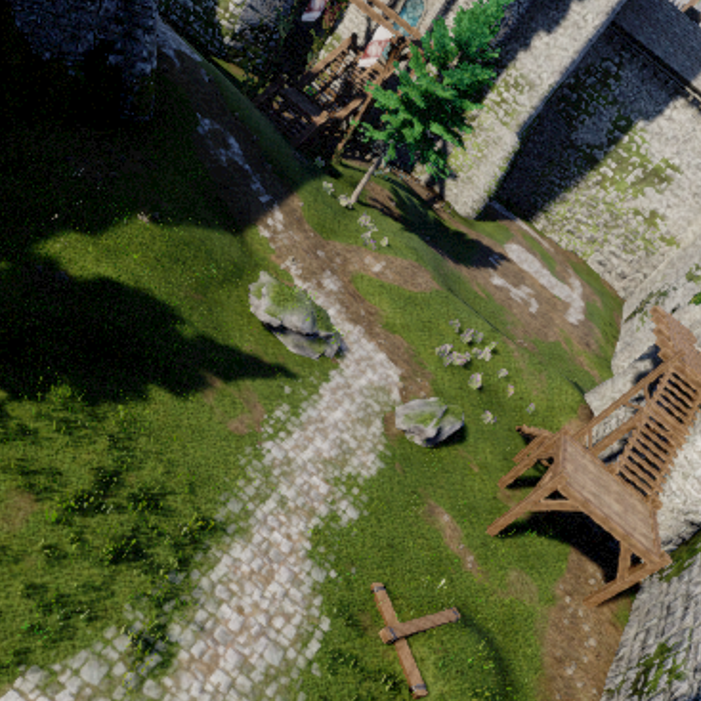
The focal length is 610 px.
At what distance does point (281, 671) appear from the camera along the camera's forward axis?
39.9 feet

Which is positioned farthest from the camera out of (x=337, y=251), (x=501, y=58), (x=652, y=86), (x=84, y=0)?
(x=652, y=86)

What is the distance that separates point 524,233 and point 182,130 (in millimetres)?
31403

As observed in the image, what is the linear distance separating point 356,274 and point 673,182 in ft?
111

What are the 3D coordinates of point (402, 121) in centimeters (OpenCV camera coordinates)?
(221, -1061, 3181)

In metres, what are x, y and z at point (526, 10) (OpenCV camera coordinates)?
(10.37, -20.26, 42.69)

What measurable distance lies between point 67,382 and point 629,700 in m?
16.7

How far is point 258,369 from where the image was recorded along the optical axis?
19.8 m

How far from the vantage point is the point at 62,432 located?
1337 cm

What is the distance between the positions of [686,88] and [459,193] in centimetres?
1742

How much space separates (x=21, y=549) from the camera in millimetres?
10881

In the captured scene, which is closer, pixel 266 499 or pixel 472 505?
pixel 266 499

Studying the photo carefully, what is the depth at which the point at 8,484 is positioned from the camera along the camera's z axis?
38.5 ft

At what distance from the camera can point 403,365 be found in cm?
2585

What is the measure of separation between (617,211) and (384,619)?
46336 millimetres

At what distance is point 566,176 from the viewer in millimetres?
53137

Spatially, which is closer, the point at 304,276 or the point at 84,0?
the point at 84,0

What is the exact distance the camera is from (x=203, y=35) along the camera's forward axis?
139 ft

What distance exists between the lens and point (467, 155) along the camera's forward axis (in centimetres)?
4638

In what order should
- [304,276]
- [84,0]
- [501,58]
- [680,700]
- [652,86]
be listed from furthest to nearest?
[652,86] > [501,58] > [304,276] > [84,0] > [680,700]

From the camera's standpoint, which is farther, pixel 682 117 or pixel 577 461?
pixel 682 117

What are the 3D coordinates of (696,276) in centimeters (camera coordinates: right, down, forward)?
(2258, -441, 4443)

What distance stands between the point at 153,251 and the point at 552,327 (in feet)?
91.2
